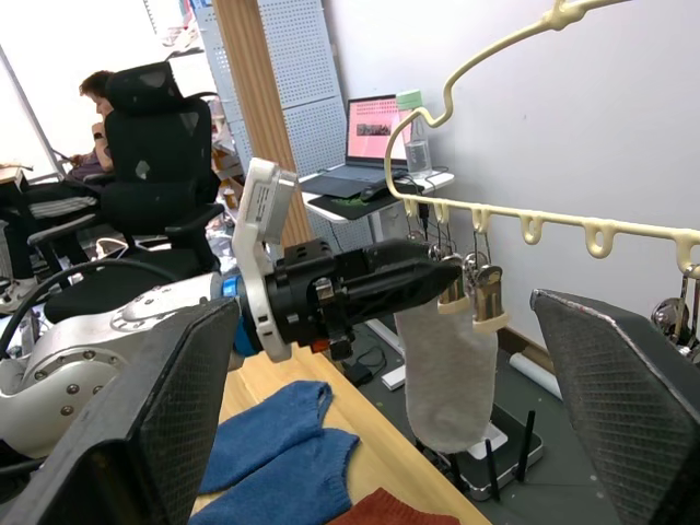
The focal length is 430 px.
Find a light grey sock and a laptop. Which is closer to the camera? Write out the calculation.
Light grey sock: pixel (451, 360), depth ≈ 35.7 cm
Laptop: pixel (373, 117), depth ≈ 144.7 cm
Compare the depths: 35.7 < 144.7
Answer: light grey sock
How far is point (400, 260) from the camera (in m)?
0.28
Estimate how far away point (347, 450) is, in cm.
41.0
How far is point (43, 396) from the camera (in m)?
0.22
